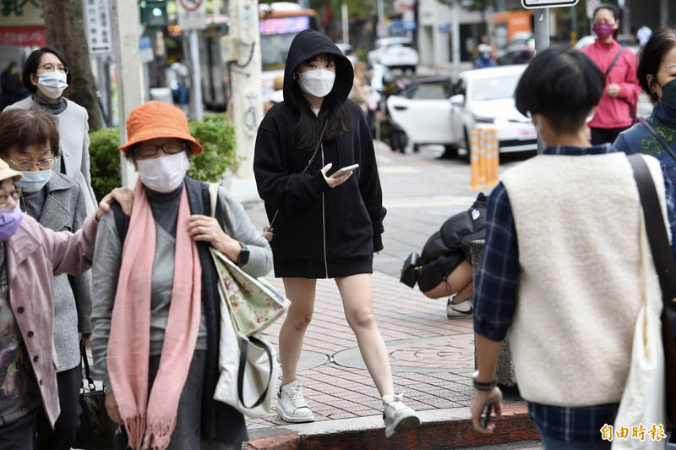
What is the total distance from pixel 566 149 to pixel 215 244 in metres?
1.25

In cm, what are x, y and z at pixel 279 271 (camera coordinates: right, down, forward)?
(-28, 22, 523)

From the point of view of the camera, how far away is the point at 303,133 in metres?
5.01

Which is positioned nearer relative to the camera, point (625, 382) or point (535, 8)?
point (625, 382)

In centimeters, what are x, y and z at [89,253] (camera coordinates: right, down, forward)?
(-86, 10, 376)

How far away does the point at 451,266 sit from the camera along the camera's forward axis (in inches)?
291

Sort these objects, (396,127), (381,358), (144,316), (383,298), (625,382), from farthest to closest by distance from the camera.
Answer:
(396,127), (383,298), (381,358), (144,316), (625,382)

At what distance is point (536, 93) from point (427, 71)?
63064 millimetres

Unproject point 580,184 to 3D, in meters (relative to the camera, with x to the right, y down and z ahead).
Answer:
(0.64, -0.11, 2.87)

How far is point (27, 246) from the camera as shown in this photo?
3.64 meters

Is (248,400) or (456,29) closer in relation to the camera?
(248,400)

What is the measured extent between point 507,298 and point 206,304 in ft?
3.58

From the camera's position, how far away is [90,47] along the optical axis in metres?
17.9

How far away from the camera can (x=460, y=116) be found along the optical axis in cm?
1959

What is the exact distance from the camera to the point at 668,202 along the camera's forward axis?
3023mm

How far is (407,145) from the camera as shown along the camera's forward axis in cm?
2303

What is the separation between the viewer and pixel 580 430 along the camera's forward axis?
2895 millimetres

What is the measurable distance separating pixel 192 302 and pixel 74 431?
3.49 feet

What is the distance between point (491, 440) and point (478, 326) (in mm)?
2485

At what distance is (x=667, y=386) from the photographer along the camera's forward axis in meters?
2.95

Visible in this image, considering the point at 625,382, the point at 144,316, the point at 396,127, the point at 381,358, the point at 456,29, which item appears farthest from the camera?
the point at 456,29

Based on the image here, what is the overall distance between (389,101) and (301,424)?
1692 cm

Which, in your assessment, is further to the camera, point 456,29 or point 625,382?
point 456,29
